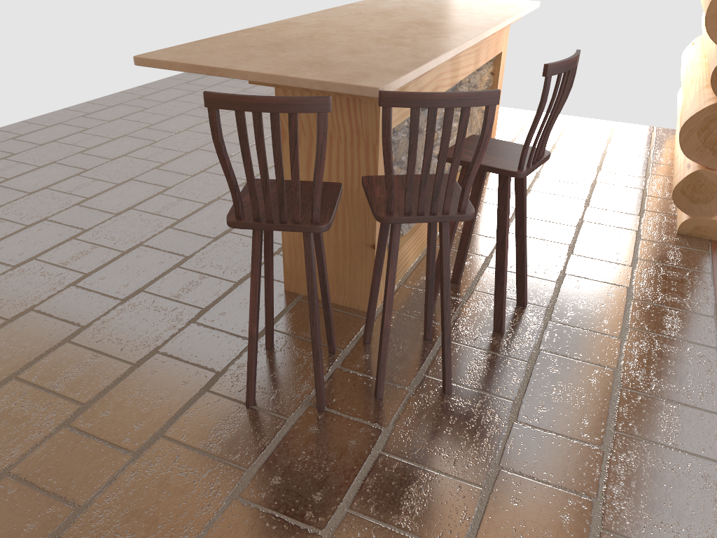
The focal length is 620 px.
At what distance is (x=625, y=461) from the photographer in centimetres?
240

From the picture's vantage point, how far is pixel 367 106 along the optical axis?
274cm

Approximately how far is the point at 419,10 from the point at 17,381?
334 centimetres

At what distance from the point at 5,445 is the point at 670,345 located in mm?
2992

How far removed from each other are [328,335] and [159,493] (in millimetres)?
1003

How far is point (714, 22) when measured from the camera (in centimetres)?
348

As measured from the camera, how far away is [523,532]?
2112 millimetres

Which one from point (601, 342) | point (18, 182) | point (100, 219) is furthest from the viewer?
point (18, 182)

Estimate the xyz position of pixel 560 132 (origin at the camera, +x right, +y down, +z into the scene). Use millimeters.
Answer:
(1987, -1346, 6107)

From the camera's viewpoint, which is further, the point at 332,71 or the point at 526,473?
the point at 332,71

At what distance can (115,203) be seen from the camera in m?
4.42

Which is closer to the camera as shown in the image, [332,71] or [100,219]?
[332,71]

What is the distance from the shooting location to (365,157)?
9.39 feet

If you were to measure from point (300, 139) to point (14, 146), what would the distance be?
371cm

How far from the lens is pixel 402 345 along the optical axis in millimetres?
3018

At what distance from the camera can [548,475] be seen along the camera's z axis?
2.33m

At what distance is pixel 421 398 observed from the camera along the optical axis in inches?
106

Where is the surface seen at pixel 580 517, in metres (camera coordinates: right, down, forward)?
(0.77, 0.87, 2.17)

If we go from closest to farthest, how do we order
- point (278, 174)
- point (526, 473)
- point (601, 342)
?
point (278, 174) → point (526, 473) → point (601, 342)

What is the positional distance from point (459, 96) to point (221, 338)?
1692mm

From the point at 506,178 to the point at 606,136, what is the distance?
373 centimetres

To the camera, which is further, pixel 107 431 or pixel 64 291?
pixel 64 291

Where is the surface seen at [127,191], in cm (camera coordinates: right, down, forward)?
(-171, -58, 462)
